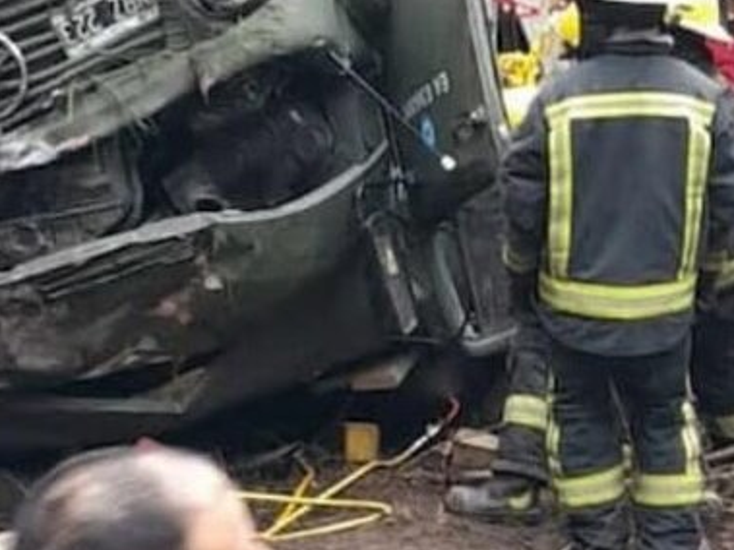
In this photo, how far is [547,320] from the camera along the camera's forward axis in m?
5.06

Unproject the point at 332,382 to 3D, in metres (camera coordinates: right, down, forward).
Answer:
(-0.09, 0.27, 5.68)

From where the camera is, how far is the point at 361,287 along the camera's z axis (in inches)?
214

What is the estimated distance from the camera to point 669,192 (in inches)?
193

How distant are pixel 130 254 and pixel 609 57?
3.71 ft

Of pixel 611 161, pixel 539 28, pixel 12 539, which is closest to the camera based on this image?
pixel 12 539

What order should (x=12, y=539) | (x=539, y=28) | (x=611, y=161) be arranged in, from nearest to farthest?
(x=12, y=539) < (x=611, y=161) < (x=539, y=28)

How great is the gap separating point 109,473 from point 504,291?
3766 millimetres

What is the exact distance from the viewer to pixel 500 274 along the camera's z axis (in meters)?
5.60

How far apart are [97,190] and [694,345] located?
159 centimetres

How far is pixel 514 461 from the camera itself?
5.39 m

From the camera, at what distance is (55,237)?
5.18 metres

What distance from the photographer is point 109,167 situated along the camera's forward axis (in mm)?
5168

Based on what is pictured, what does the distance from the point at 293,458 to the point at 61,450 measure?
604mm

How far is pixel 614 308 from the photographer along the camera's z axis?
16.2ft

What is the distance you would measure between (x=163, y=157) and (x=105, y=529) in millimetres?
3560

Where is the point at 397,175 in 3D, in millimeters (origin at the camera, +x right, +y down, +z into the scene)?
(74, -238, 5403)

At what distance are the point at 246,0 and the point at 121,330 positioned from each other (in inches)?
31.3

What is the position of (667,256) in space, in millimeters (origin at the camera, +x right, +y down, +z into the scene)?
(657, -40, 4933)

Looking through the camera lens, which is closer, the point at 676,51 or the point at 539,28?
the point at 676,51

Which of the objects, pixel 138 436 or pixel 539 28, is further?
pixel 539 28

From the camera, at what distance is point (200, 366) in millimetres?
5398

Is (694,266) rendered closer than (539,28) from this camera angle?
Yes
